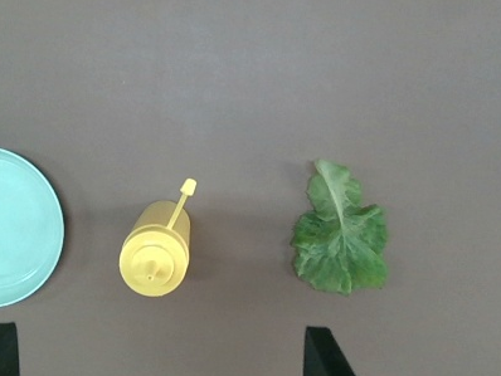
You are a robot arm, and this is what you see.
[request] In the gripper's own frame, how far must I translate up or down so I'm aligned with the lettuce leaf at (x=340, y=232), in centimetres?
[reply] Down 7.0 cm.
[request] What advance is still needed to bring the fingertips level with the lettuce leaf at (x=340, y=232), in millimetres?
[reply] ~401 mm.
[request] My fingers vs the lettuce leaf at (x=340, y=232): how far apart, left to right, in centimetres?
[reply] Right 18.2 cm.
